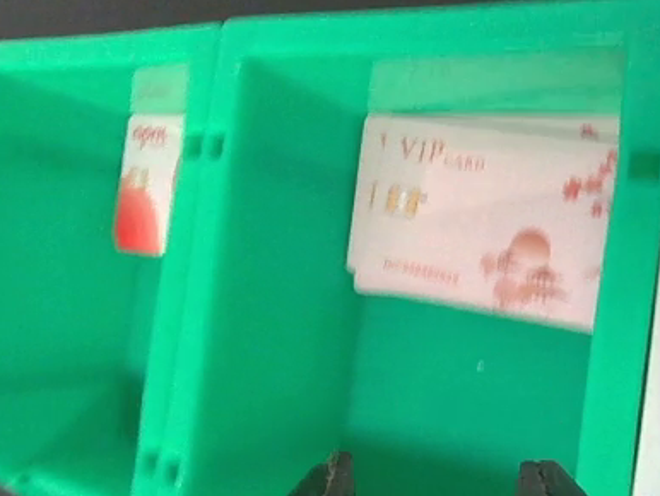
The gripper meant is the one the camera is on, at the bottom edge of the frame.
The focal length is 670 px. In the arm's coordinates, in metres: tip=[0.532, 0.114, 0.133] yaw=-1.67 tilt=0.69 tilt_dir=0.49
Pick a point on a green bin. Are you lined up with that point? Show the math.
Green bin: pixel (151, 397)
Going straight down, the gripper lands at: (600, 409)
Gap right in the picture ≈ -0.106 m
Gap up in the picture ≈ 0.006 m
Picture right, in the arm's axes = (cos(yaw), sin(yaw)) = (cos(-1.67), sin(-1.67)) = (-0.099, -0.995)
Picture up, in the arm's axes = (-sin(yaw), cos(yaw)) = (0.995, -0.099)
Move = gap right × picture right + gap up × picture up = -0.106 × (-0.099, -0.995) + 0.006 × (0.995, -0.099) = (0.016, 0.105) m
New position = tip + move = (0.532, 0.114) + (0.016, 0.105) = (0.548, 0.219) m
Distance to move = √(0.016² + 0.105²) = 0.106 m
Lined up (within 0.02 m)? 0.106 ≥ 0.02, so no
